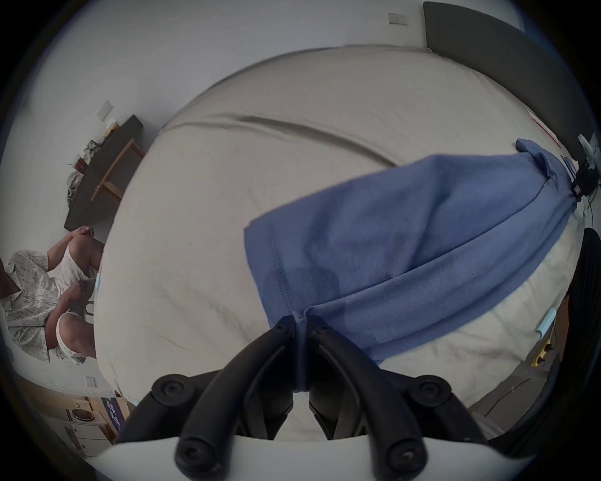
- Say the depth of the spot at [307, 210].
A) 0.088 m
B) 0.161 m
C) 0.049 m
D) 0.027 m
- B) 0.161 m
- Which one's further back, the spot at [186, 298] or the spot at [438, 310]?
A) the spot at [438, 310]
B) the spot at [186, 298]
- B) the spot at [186, 298]
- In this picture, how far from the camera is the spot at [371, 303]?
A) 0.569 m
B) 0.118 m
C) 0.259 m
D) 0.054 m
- B) 0.118 m
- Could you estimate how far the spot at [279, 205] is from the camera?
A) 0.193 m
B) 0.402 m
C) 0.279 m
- A) 0.193 m
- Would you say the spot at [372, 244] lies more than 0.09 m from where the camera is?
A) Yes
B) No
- A) Yes
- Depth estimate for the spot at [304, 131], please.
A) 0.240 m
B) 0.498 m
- A) 0.240 m
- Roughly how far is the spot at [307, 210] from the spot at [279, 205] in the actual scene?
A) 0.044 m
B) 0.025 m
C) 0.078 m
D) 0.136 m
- A) 0.044 m
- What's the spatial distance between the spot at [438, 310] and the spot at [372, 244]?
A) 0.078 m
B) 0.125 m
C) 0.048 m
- A) 0.078 m
